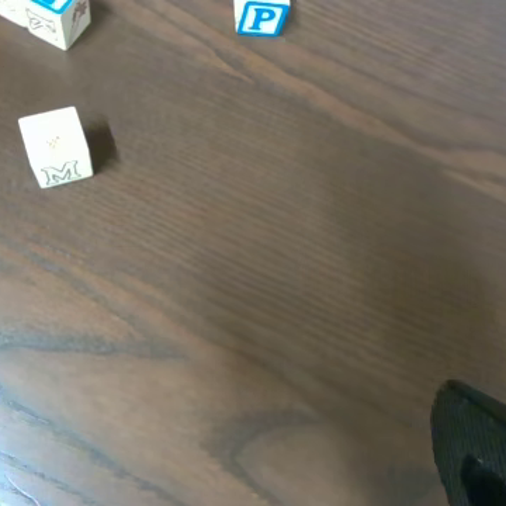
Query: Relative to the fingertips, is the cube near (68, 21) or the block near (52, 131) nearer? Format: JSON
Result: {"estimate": "block"}
